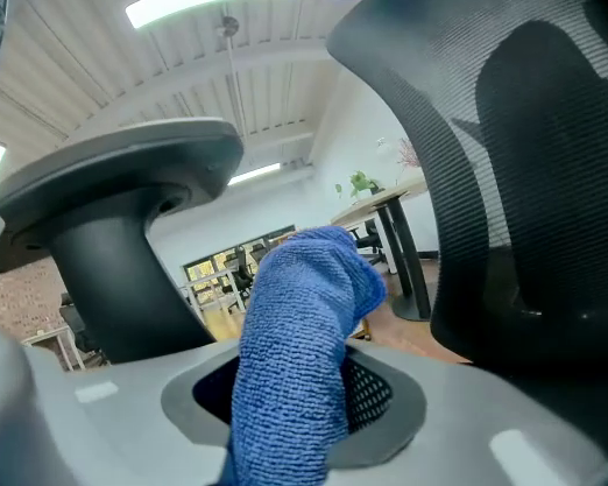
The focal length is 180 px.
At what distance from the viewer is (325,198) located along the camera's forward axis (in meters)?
4.19

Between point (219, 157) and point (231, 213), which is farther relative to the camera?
point (231, 213)

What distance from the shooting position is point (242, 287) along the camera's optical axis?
2.91m

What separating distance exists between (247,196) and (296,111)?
2430 millimetres

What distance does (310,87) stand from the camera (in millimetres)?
2333

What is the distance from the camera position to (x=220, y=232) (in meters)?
4.38

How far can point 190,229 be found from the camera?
13.777 ft

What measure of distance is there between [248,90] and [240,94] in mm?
135

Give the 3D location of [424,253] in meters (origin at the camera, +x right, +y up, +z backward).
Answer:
(1.465, -0.117, -1.916)

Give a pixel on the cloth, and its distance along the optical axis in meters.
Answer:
(302,307), 0.064 meters

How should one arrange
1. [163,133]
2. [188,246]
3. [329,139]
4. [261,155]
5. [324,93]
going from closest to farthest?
[163,133] < [324,93] < [329,139] < [261,155] < [188,246]

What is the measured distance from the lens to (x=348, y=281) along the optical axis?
0.08m

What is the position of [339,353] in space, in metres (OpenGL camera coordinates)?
(0.014, -0.043, -0.062)

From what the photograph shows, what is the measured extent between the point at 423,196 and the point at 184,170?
2.15 m

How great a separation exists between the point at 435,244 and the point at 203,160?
88.63 inches

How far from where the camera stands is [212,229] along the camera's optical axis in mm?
4327

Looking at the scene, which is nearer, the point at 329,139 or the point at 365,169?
the point at 365,169

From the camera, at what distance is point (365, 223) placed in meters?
2.52
